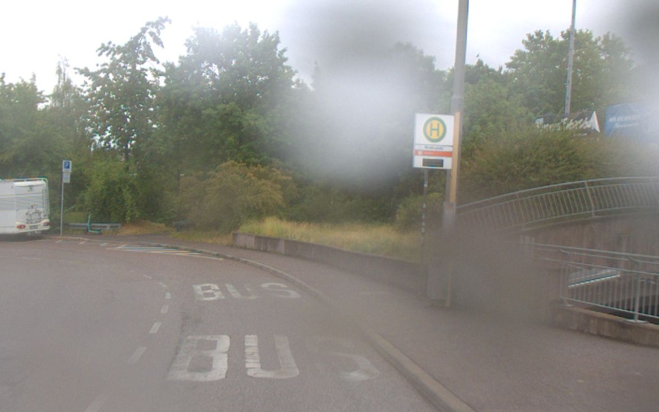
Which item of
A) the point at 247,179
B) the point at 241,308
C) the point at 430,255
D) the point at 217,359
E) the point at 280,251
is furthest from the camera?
the point at 247,179

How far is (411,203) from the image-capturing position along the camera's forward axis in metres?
47.9

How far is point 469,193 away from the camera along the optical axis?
69.2 ft

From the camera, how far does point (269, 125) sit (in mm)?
45091

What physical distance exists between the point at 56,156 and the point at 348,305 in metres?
39.8

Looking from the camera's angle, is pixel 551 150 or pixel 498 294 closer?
pixel 498 294

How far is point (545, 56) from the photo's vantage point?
67.7 m

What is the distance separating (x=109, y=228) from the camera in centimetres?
4787

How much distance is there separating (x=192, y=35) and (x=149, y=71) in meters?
7.44

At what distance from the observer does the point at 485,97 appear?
39.2 metres

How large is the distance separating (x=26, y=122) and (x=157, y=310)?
127 feet

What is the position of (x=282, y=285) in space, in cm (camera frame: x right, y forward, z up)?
(-113, 2245, -180)

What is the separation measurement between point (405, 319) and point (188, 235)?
96.5 ft

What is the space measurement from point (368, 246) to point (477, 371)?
15369 mm

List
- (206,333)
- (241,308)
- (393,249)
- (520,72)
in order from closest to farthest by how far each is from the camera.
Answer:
(206,333)
(241,308)
(393,249)
(520,72)

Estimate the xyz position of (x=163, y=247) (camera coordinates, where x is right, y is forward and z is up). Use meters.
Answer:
(-7.01, 39.26, -1.66)

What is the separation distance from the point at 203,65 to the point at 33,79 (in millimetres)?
14153

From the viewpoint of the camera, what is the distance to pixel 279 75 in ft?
157

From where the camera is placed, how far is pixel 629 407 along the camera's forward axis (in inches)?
311

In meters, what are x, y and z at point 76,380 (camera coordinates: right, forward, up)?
(-2.55, 9.29, -1.68)

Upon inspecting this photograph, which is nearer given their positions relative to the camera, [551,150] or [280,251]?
[551,150]

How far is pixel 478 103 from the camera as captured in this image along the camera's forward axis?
1541 inches

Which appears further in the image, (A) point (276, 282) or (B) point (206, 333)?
(A) point (276, 282)
